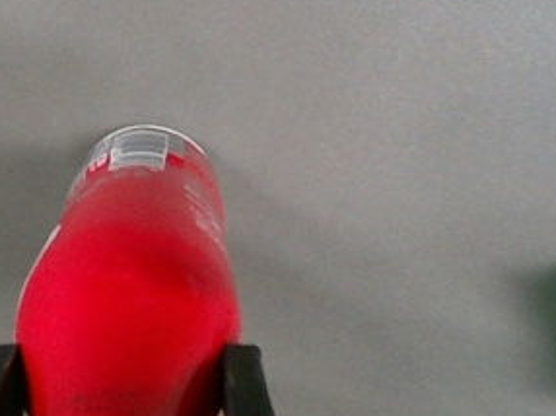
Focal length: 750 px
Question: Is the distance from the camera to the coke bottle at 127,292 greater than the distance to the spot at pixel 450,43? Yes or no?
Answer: no

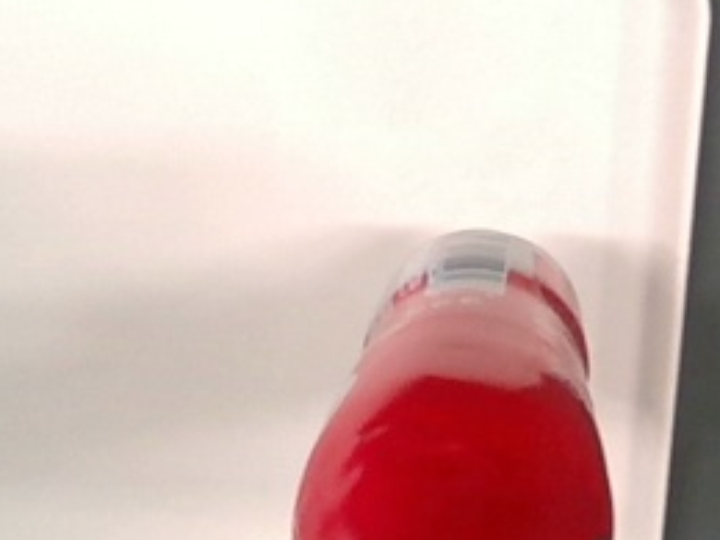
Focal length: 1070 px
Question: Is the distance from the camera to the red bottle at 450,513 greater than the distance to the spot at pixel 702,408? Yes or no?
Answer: no

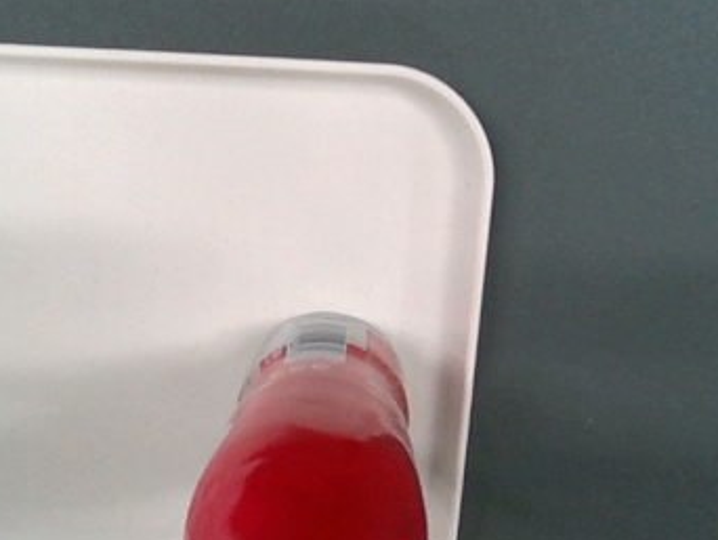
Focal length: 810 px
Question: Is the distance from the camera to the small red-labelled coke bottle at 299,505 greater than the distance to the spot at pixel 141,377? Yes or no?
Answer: no

